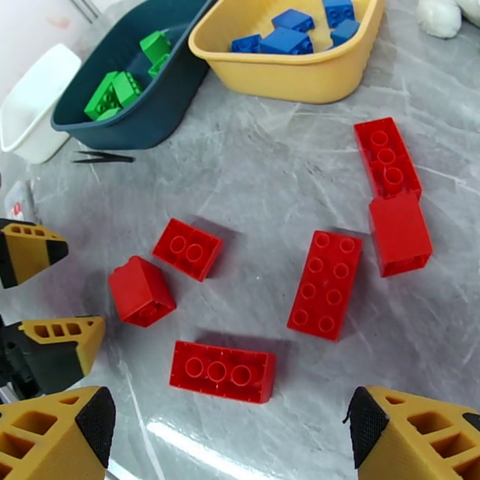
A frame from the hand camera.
If a robot used the red smooth-sided plastic brick at pixel <234, 373>'s position as its estimate of where the green lego at pixel <155, 46> is, which way would that estimate be off in the image, left or right? right
If a zoomed-in crop is centered on the green brick at pixel <126, 87> and I want it on the red smooth-sided plastic brick at pixel <234, 373> instead, which way do I slide the crop, left or right? right
Dragging both straight at the camera, does the red smooth-sided plastic brick at pixel <234, 373> reach it after the green brick at pixel <126, 87>? no
Would a stick that only spans the distance from the camera to the green lego at pixel <155, 46> be long enough to touch the red smooth-sided plastic brick at pixel <234, 373> from the camera? yes
